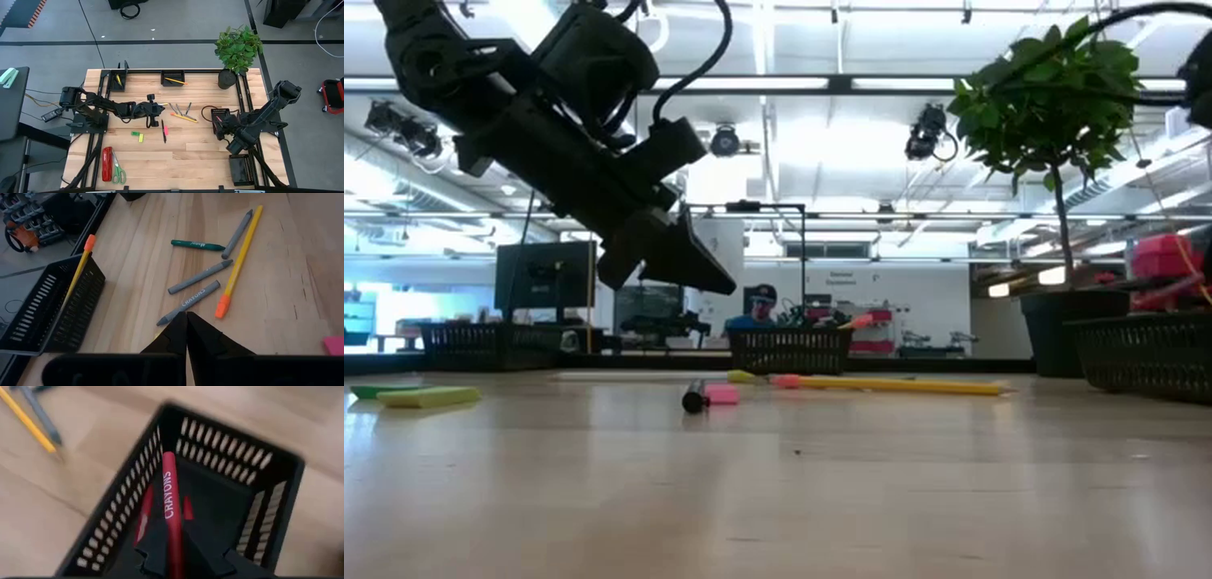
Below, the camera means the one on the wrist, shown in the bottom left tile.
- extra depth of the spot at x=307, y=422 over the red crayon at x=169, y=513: 143 mm
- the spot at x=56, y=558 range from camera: 177 mm
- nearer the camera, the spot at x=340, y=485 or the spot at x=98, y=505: The spot at x=98, y=505
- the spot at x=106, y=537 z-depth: 159 mm
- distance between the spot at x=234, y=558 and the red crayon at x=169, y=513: 44 mm
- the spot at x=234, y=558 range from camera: 70 mm
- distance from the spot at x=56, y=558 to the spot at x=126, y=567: 146 mm
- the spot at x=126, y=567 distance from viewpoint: 62 mm
